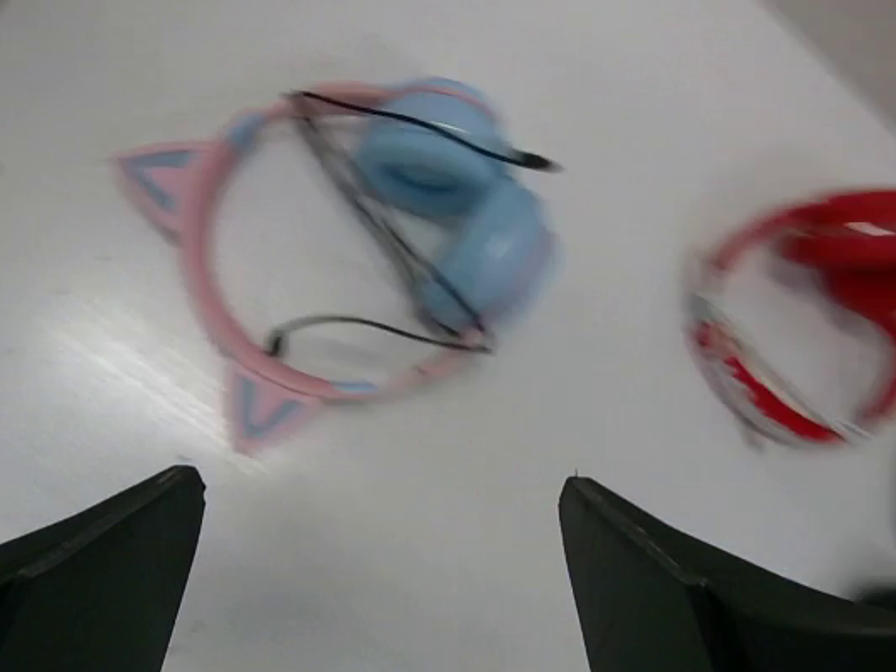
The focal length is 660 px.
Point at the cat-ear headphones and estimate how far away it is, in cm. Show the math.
Pixel: (869, 243)
Endpoints: (816, 201), (816, 443)
Span in pixels = 443 - 201 = 242 px
Physical span ≈ 16.7 cm
Depth = focal length · physical span / span in pixels = 660 · 16.7 / 242 = 45.5 cm
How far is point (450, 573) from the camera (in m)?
0.399
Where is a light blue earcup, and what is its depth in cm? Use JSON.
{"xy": [428, 176], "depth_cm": 35.2}
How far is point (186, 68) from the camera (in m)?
0.365
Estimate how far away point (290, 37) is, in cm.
38.2
